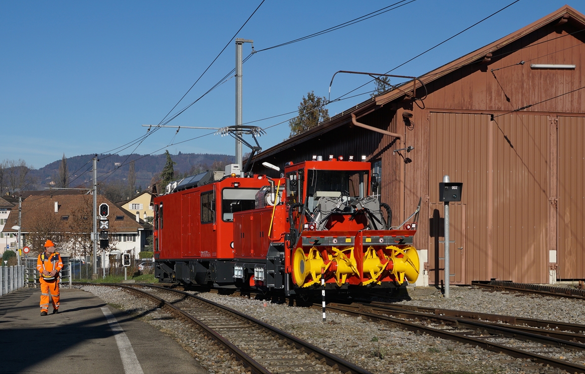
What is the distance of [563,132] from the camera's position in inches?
823

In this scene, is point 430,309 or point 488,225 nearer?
point 430,309

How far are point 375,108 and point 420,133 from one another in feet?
6.08

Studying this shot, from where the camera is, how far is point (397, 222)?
19853 mm

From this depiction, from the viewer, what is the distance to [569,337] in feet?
32.5

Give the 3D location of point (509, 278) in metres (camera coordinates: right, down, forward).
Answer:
(7.07, 2.99, 20.25)

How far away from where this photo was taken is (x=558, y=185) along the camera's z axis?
20.8 meters

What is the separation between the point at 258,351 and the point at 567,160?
1540 centimetres

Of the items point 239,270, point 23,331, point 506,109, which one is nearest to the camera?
point 23,331

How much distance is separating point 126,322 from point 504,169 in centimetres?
1313

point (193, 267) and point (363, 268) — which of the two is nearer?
point (363, 268)

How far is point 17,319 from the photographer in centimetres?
1427

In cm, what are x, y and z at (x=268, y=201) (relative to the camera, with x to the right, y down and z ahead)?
(-60, 37, 1572)

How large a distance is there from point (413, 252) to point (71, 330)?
738cm

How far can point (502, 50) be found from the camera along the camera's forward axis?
2059cm

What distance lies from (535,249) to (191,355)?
14.6 metres

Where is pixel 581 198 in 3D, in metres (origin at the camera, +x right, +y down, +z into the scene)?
(9.68, 0.39, 20.82)

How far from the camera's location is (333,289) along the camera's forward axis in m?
14.0

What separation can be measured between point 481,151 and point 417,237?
3.65 metres

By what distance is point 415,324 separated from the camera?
37.7 feet

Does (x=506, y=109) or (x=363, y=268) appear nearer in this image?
(x=363, y=268)

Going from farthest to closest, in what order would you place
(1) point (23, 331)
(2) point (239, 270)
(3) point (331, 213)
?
(2) point (239, 270), (3) point (331, 213), (1) point (23, 331)

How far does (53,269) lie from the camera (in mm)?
14701
